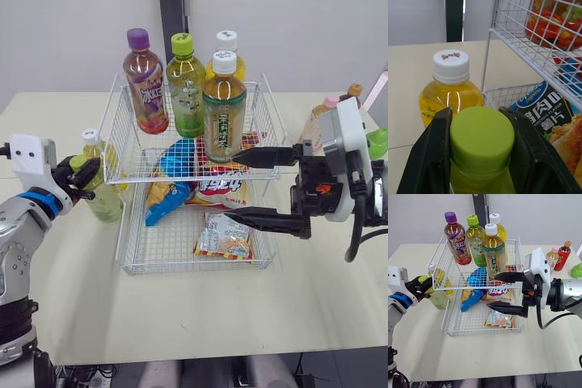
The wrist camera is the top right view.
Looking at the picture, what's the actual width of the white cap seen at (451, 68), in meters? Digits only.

0.027

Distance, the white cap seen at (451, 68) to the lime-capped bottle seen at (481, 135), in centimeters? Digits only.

6.3

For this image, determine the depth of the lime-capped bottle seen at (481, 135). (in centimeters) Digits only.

6.9

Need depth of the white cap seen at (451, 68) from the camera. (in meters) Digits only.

0.117

